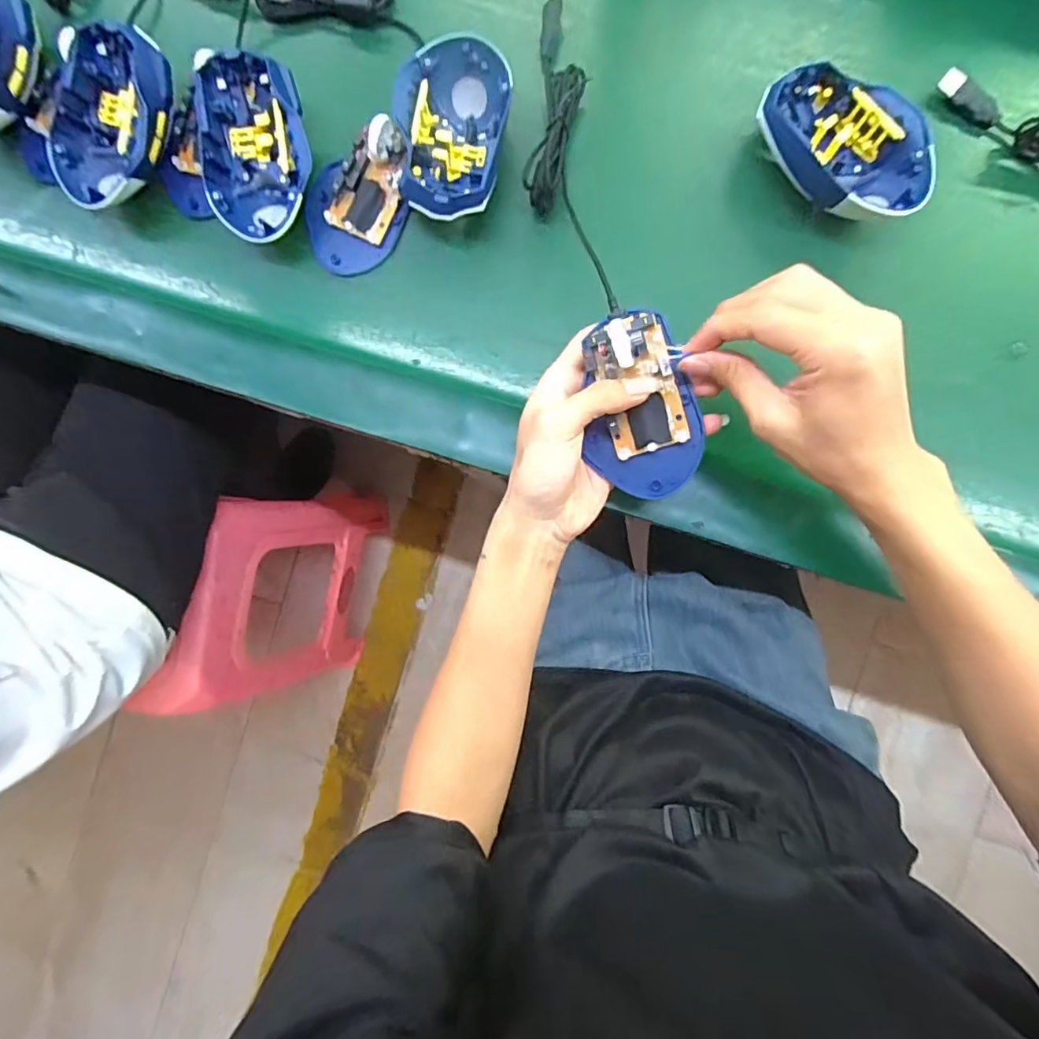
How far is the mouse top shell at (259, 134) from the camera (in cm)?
37.6
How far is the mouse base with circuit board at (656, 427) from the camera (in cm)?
32.6
